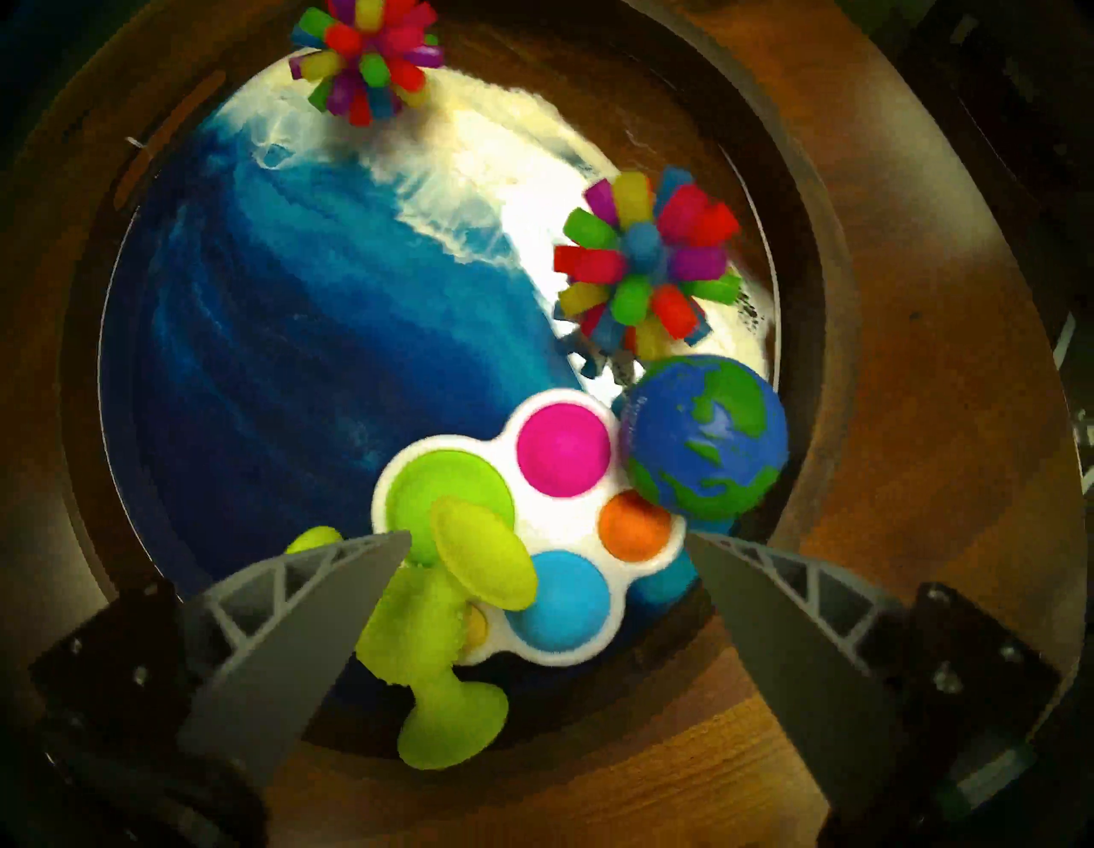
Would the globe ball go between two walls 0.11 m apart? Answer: yep
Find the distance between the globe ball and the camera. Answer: It's 0.133 m away.
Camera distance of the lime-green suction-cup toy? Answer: I'd say 0.146 m.
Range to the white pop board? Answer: It's 0.187 m away.
